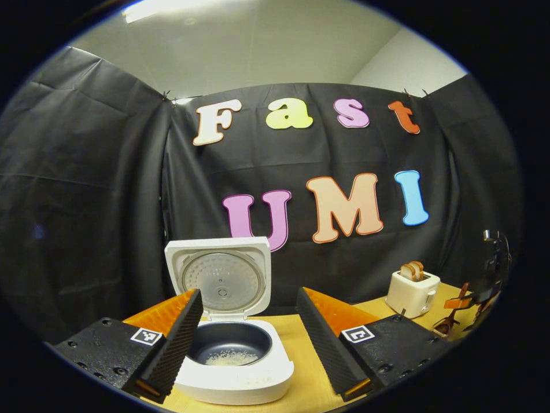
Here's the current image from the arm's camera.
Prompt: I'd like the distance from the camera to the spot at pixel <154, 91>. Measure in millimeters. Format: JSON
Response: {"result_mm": 670}

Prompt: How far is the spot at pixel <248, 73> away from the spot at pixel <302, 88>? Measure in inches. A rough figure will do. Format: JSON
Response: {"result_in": 36}

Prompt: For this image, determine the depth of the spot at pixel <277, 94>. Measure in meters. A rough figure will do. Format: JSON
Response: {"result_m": 0.84}

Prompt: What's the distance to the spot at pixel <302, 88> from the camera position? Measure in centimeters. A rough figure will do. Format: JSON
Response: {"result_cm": 83}

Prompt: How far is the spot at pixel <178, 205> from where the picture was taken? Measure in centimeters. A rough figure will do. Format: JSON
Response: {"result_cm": 75}

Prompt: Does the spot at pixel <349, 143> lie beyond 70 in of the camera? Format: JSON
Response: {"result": false}

